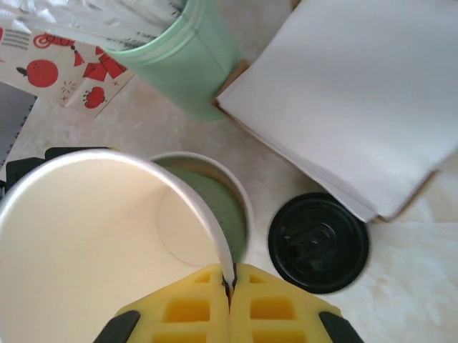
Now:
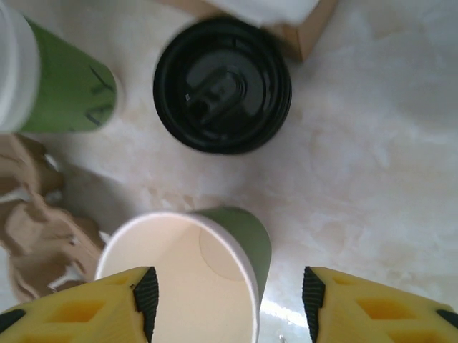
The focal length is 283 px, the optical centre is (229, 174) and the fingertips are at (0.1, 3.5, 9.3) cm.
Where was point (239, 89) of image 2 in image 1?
[329, 245]
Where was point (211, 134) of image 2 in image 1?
[298, 270]
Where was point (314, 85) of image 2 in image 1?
[383, 244]
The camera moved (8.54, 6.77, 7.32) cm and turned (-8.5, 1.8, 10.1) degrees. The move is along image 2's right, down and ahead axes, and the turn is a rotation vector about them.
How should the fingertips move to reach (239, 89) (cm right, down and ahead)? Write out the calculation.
Match in image 1: (329, 245)
Lens distortion: small
Without the rotation = (329, 245) rotated by (8.5, -1.8, -10.1) degrees = (324, 184)
Parallax in y = 184 − 89 = 95 px
Pixels from centre = 184 − 174 = 10 px
Depth = (focal length × move down − pixels from centre × move ahead) ÷ parallax = (283 × 6.77 − 10 × 7.32) ÷ 95 = (1915.91 − 73.2) ÷ 95 = 1842.71 ÷ 95 = 19.4 cm
Right of the camera = (x − centre x) × depth ÷ focal length = (239 − 229) × 19.4 ÷ 283 = 0.7 cm
Down from the camera = (y − centre y) × depth ÷ focal length = (89 − 174) × 19.4 ÷ 283 = -5.8 cm
Offset = (right, down, depth) − fingertips = (0.7, -5.8, 19.4) − (0.1, 3.5, 9.3) = (0.6, -9.3, 10.1) cm
Between the fingers? no
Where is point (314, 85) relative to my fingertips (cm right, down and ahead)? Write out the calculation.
Match in image 1: (383, 244)
Lens distortion: small
Without the rotation = (383, 244) rotated by (8.5, -1.8, -10.1) degrees = (375, 174)
Parallax in y = 174 − 85 = 89 px
Pixels from centre = 174 − 174 = 0 px
Depth = (focal length × move down − pixels from centre × move ahead) ÷ parallax = (283 × 6.77 − 0 × 7.32) ÷ 89 = (1915.91 − 0) ÷ 89 = 1915.91 ÷ 89 = 21.5 cm
Right of the camera ≈ 6.6 cm
Down from the camera ≈ -6.9 cm
Offset = (right, down, depth) − fingertips = (6.6, -6.9, 21.5) − (0.1, 3.5, 9.3) = (6.5, -10.4, 12.2) cm
Between the fingers? no
